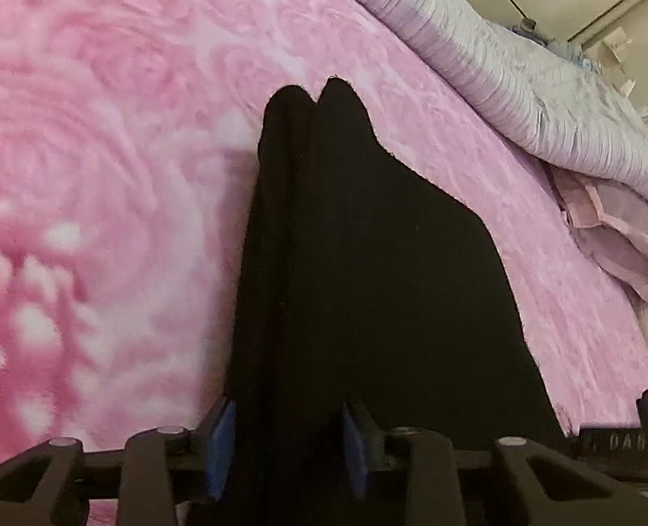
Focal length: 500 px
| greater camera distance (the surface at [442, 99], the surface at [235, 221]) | surface at [442, 99] |
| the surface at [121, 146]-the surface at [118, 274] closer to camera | surface at [118, 274] |
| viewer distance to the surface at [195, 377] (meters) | 0.19 |
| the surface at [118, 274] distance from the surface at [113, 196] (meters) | 0.04 |
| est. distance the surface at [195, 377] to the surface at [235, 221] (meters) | 0.09 |
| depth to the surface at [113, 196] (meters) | 0.20 |
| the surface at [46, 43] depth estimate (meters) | 0.22 |
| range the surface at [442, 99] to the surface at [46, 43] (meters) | 0.67 |
